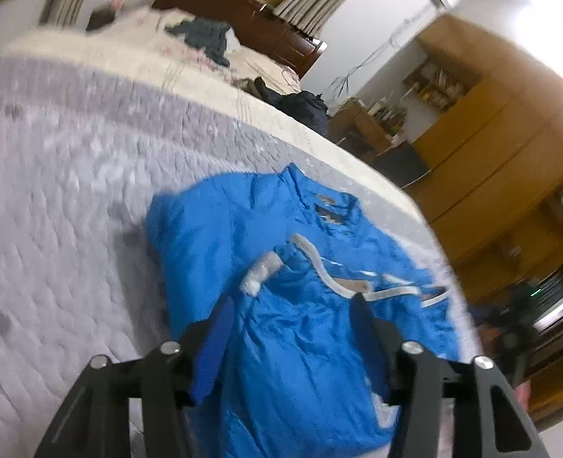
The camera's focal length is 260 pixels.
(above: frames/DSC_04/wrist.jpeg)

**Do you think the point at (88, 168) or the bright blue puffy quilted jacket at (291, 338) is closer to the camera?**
The bright blue puffy quilted jacket at (291, 338)

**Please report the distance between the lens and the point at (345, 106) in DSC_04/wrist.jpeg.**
106.2 inches

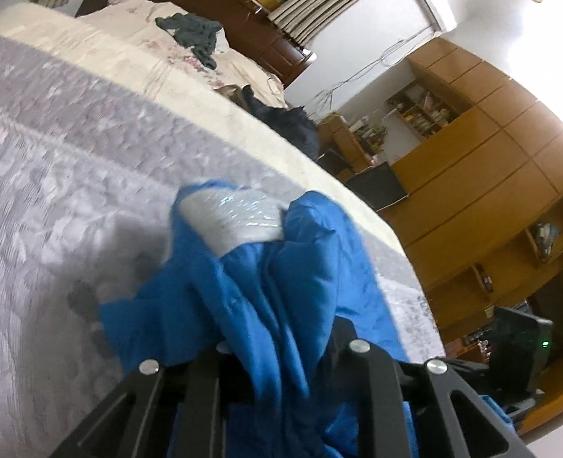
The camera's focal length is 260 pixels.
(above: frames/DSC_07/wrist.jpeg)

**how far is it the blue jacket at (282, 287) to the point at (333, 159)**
81.2 inches

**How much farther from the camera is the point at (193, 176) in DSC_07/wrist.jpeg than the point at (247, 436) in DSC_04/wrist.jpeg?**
6.4 inches

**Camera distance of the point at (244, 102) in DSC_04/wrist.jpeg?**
20.3 inches

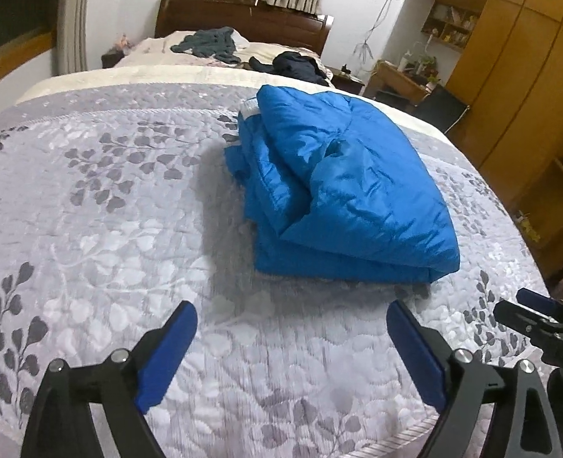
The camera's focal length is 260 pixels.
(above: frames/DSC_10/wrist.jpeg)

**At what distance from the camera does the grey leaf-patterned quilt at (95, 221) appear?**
8.5 inches

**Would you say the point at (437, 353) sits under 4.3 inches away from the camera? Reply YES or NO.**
YES

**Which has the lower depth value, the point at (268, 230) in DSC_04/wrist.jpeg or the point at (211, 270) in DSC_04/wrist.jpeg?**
The point at (211, 270) in DSC_04/wrist.jpeg

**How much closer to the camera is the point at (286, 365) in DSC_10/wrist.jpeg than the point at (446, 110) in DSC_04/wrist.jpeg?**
74.2 inches

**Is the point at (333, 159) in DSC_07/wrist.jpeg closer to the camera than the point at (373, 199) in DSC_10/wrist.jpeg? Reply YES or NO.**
NO

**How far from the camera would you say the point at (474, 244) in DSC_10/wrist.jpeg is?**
13.9 inches

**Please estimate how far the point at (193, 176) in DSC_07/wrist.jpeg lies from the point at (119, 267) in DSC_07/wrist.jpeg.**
5.7 inches

